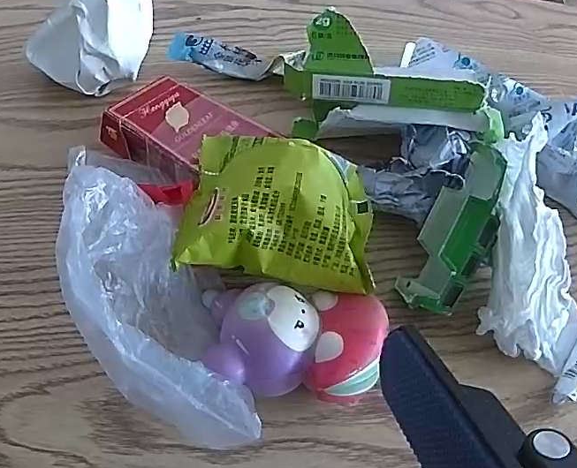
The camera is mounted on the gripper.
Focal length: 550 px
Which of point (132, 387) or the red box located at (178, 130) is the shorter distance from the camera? point (132, 387)
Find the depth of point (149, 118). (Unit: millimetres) 278
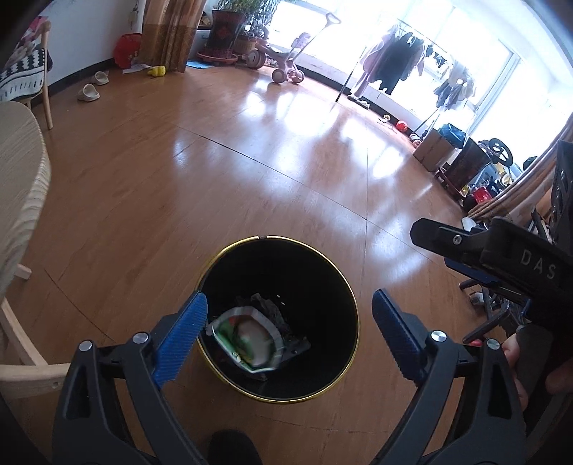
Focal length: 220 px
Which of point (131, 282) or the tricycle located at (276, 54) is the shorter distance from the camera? point (131, 282)
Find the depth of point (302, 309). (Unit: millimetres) 443
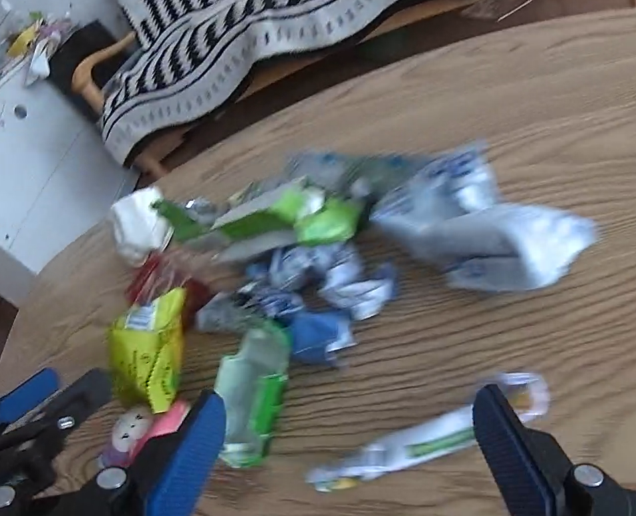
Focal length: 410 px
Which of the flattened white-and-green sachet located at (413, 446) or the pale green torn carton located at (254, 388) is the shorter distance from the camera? flattened white-and-green sachet
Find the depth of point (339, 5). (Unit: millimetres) 847
